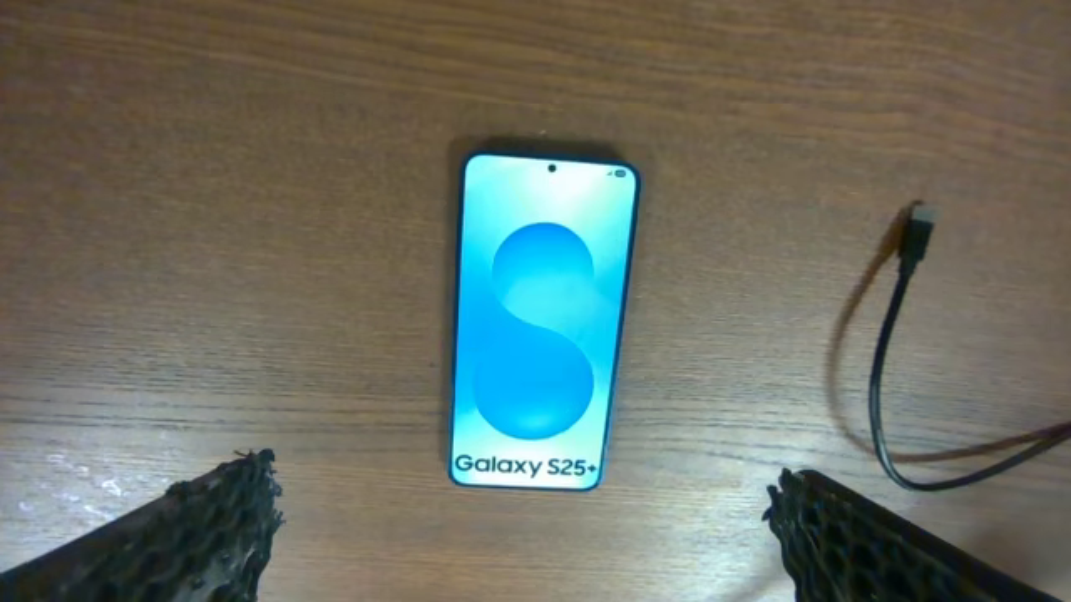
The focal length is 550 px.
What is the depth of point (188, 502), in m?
0.074
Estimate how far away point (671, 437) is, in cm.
27.3
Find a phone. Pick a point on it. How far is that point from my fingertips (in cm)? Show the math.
Where the fingertips would meet: at (530, 494), depth ~ 9.5 cm
Phone: at (548, 208), depth ~ 22.8 cm
Forward = object depth - fingertip depth = 22.8 - 9.5 = 13.3 cm
Right of the fingertips ~ 0.6 cm
Down from the fingertips ~ -7.3 cm
Straight-line distance = sqrt(forward**2 + right**2 + down**2) = sqrt(13.3**2 + 0.6**2 + (-7.3)**2) = 15.2 cm
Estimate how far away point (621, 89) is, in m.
0.227
